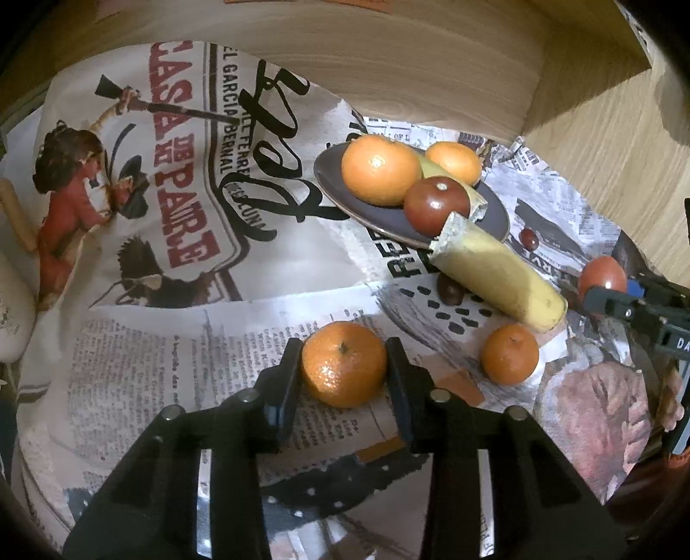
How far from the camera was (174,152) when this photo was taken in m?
0.17

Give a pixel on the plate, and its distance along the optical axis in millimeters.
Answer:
(341, 194), 204 millimeters

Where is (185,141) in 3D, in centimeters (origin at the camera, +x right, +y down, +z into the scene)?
(-13.4, -11.5, 17.2)

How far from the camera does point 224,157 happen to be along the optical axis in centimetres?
20.9

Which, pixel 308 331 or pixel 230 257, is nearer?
pixel 308 331

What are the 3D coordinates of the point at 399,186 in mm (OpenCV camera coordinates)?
(41, -69, 189)

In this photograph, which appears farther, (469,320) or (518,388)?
(469,320)

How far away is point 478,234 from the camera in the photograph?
136 millimetres

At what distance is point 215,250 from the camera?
0.17 meters

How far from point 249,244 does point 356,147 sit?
0.355 feet

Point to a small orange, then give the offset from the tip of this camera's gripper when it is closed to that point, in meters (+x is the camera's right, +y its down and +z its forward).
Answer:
(344, 371), offset (0.000, 0.000, -0.037)

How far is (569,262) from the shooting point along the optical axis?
0.710ft

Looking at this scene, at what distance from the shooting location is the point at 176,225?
0.576ft

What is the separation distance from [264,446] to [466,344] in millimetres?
125

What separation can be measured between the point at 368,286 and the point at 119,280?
170 mm

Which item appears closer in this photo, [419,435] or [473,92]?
[419,435]

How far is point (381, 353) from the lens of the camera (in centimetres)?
10.1

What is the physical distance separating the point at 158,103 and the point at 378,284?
0.756 feet

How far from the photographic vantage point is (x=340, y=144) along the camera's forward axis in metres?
0.26
